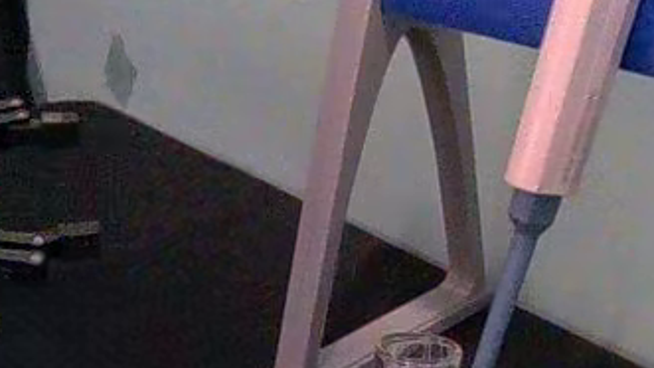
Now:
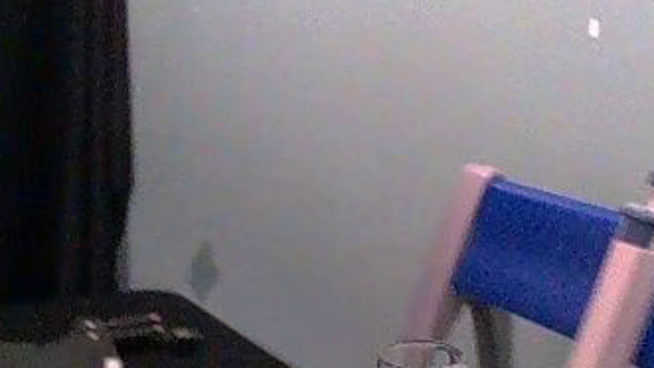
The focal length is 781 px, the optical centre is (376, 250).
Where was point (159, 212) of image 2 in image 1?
[59, 9]
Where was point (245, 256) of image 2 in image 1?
[160, 42]
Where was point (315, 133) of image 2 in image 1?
out of view
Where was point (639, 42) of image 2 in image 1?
out of view
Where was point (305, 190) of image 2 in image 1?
out of view
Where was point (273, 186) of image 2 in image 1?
out of view
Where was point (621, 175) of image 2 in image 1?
out of view
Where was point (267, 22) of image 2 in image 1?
out of view
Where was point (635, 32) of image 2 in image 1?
out of view
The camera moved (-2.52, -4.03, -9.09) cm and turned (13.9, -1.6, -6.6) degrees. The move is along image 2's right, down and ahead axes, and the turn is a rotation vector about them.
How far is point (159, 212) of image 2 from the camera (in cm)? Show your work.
Same point in image 1: (59, 9)
Lens distortion: small
Corrected for the turn = (59, 9) rotated by (-13.9, 1.6, 6.6) degrees = (116, 176)
Parallax in x = 116 - 159 = -43 px
Pixels from centre = 116 - 376 = -260 px
Depth = (focal length * move right - pixels from centre * move ahead) / parallax = (781 * (-2.52) - (-260) * (-9.09)) / (-43) = (-1968.12 - 2363.4) / (-43) = -4331.52 / (-43) = 100.7 cm
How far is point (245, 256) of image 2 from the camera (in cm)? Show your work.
Same point in image 1: (160, 42)
Lens distortion: small
Corrected for the turn = (160, 42) rotated by (-13.9, 1.6, 6.6) degrees = (204, 216)
Parallax in x = 204 - 245 = -41 px
Pixels from centre = 204 - 376 = -172 px
Depth = (focal length * move right - pixels from centre * move ahead) / parallax = (781 * (-2.52) - (-172) * (-9.09)) / (-41) = (-1968.12 - 1563.48) / (-41) = -3531.6 / (-41) = 86.1 cm
